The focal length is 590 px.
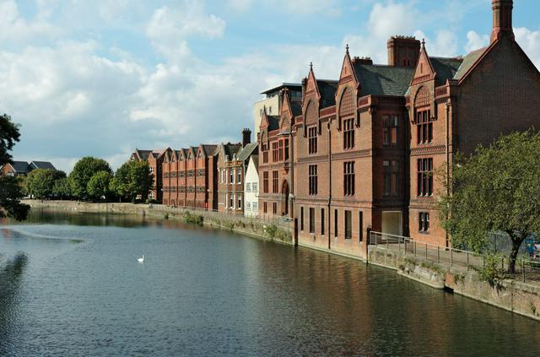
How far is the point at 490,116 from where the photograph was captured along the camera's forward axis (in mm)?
44562

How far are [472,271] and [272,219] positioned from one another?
135ft

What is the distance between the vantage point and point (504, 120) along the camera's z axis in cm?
4494

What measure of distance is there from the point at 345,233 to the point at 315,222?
6002mm

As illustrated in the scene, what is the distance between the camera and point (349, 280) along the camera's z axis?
39438 millimetres

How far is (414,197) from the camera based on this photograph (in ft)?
155

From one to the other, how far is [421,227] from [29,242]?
45399 mm

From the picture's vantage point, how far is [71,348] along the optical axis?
81.8ft

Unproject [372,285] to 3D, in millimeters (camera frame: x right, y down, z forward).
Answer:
(6469, 6762, 37500)

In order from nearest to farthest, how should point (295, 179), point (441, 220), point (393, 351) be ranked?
1. point (393, 351)
2. point (441, 220)
3. point (295, 179)

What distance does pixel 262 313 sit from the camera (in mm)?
30938

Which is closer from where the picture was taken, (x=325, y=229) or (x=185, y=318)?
(x=185, y=318)

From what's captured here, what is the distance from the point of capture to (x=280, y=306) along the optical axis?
32281mm

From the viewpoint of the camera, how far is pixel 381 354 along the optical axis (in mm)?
23734

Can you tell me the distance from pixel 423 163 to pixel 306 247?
1711cm

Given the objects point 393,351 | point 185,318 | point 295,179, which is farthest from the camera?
point 295,179

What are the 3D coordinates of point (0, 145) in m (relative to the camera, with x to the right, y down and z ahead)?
(-26.85, -3.28, 59.19)

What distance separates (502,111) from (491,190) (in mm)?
15649

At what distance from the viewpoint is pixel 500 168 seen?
31781 millimetres

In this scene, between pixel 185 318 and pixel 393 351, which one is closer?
pixel 393 351

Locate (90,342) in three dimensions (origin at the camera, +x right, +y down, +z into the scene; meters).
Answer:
(-7.80, 7.12, 25.84)

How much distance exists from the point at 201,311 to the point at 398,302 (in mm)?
10801

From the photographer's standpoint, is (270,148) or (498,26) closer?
(498,26)
